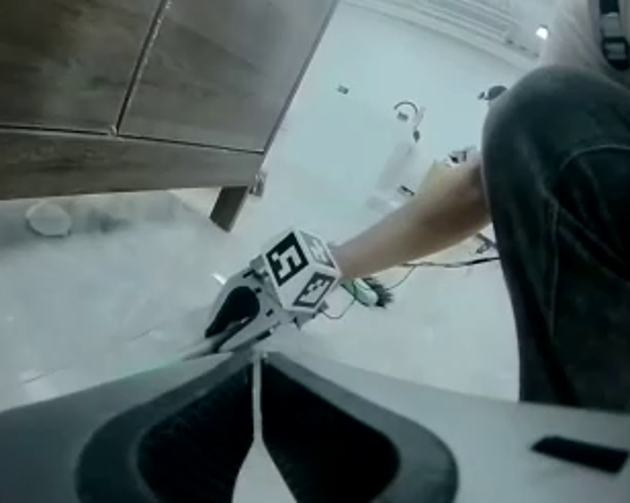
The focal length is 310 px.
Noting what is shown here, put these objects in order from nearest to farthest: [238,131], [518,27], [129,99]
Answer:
[129,99], [238,131], [518,27]

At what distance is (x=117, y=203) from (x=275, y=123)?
0.377 metres

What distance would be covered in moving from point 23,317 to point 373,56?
4.989 meters

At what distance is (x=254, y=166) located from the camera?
63.1 centimetres

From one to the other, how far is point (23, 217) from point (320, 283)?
473mm

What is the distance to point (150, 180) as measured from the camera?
39.0 cm

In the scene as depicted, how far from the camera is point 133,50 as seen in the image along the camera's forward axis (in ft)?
0.800

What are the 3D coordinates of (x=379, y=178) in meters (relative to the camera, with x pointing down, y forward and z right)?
(-0.439, 1.884, 0.406)

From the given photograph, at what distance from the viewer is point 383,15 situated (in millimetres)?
3788

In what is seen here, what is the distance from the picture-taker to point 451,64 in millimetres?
3803

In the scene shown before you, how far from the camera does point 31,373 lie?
22.6 centimetres

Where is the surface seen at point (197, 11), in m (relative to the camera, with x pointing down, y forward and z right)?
(-0.285, 0.277, -0.131)

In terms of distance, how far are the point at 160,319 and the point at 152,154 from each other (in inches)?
9.12

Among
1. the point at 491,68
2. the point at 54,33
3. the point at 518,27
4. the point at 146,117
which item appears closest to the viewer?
the point at 54,33

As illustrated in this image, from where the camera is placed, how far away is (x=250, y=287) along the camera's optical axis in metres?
0.414

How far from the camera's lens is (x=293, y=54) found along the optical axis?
1.635ft

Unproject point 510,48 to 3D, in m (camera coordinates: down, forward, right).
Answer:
(-2.654, 3.491, 2.868)

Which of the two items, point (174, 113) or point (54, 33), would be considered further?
point (174, 113)

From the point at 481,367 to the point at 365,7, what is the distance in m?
4.955

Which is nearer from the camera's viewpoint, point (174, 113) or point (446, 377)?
point (174, 113)

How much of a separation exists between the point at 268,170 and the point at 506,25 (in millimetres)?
4106

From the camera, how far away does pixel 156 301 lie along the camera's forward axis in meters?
0.415

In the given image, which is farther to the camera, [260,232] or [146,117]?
[260,232]
